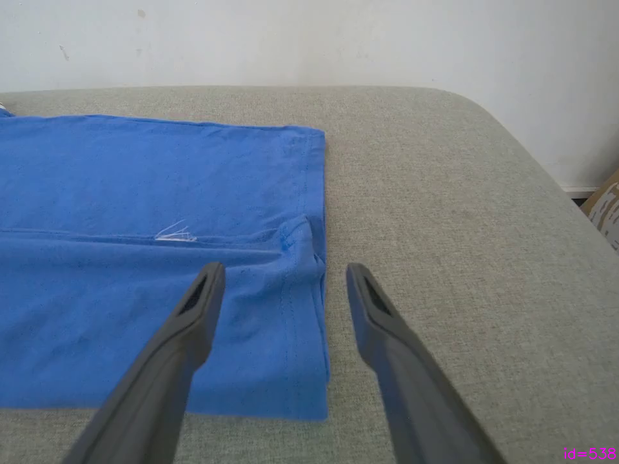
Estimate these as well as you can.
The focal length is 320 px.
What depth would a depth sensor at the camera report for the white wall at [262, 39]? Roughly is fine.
45 centimetres
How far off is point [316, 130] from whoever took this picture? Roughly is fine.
28 centimetres
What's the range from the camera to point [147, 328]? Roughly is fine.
16 centimetres
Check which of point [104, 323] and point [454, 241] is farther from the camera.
Point [454, 241]
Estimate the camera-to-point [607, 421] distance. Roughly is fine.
17 centimetres
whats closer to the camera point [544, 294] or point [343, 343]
Point [343, 343]
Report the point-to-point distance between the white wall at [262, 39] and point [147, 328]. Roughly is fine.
44 centimetres
